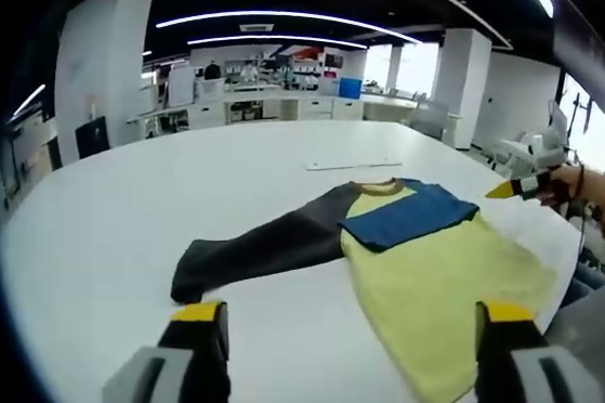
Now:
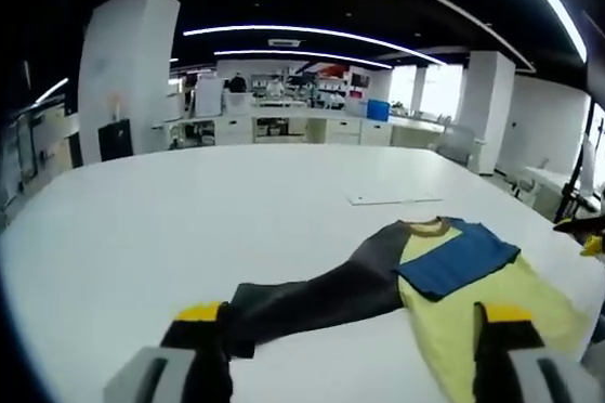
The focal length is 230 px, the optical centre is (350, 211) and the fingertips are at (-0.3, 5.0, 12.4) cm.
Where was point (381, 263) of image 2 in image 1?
[326, 218]
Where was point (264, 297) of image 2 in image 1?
[211, 249]
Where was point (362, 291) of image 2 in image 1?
[303, 242]
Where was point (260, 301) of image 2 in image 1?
[207, 252]
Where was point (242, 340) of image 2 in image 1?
[190, 287]
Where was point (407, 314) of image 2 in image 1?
[347, 263]
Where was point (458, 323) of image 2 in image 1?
[401, 274]
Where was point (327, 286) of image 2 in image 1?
[270, 235]
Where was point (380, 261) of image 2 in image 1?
[326, 216]
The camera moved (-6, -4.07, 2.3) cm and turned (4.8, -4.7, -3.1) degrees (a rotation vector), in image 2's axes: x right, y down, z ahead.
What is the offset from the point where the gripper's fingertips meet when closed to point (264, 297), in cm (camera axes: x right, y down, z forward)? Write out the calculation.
In image 1: (211, 249)
Lens distortion: too large to triangulate
Depth by eye ≈ 24.6 cm
Right of the camera ≈ -10.2 cm
Down from the camera ≈ 10.2 cm
From the fingertips = (right, down, depth) − fingertips = (-10.2, 10.2, 24.6) − (-0.3, 5.0, 12.4) = (-9.9, 5.2, 12.2) cm
Would the fingertips close on that exact spot? no
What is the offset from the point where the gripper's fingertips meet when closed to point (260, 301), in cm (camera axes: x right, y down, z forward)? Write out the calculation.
In image 1: (207, 252)
Lens distortion: too large to triangulate
Depth by eye ≈ 24.0 cm
Right of the camera ≈ -10.5 cm
Down from the camera ≈ 10.6 cm
From the fingertips = (right, down, depth) − fingertips = (-10.5, 10.6, 24.0) − (-0.3, 5.0, 12.4) = (-10.2, 5.6, 11.6) cm
Would the fingertips close on that exact spot? no
